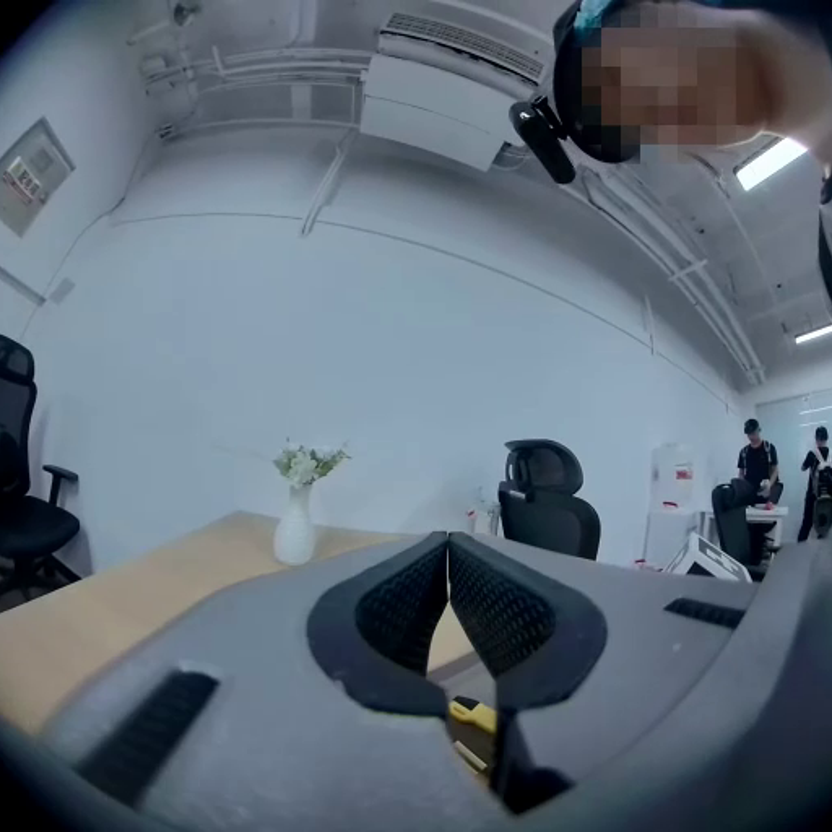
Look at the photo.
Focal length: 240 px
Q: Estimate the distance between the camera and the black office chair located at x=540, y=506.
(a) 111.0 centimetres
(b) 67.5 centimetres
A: b
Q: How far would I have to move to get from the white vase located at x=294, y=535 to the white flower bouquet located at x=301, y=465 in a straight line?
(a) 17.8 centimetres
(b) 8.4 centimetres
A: a
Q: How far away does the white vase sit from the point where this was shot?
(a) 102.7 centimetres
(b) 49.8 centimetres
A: b
